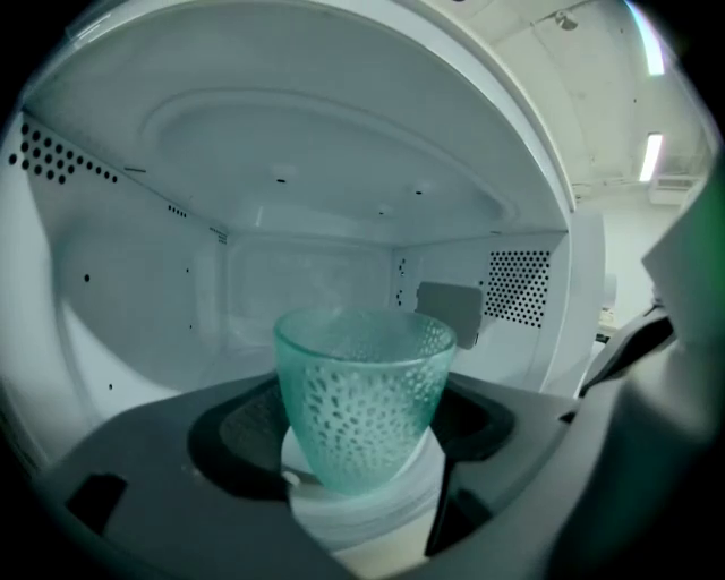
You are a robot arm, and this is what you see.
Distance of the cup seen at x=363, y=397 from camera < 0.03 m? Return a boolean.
false
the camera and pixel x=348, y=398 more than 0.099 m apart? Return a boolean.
false
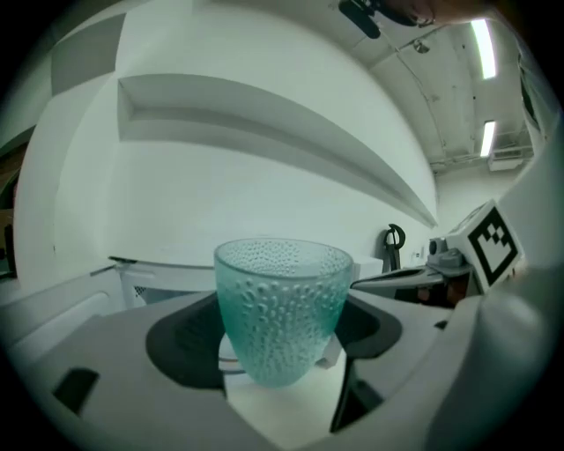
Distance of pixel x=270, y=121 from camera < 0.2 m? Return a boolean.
false
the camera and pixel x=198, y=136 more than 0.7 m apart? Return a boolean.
false
